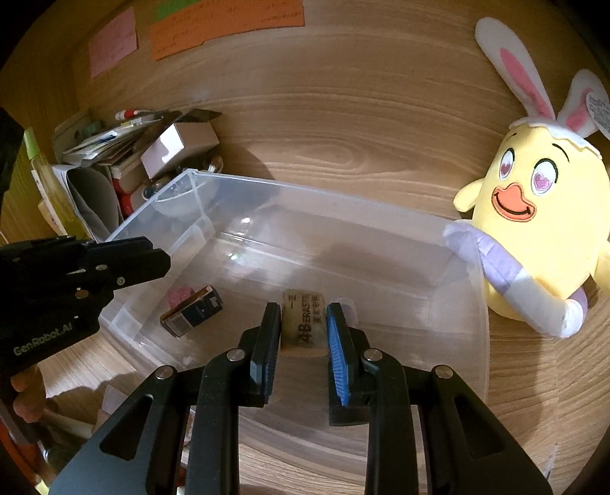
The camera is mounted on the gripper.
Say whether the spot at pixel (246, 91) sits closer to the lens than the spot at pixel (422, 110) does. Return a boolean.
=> false
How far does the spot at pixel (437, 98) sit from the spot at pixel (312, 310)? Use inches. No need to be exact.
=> roughly 9 in
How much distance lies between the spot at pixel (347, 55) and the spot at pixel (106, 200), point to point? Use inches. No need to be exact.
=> roughly 13 in
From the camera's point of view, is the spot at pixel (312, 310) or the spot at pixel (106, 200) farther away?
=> the spot at pixel (106, 200)
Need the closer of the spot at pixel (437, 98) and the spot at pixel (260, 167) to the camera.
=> the spot at pixel (437, 98)
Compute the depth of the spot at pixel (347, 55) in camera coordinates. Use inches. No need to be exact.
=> roughly 6 in
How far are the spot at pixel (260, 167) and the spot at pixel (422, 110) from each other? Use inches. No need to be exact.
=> roughly 8 in
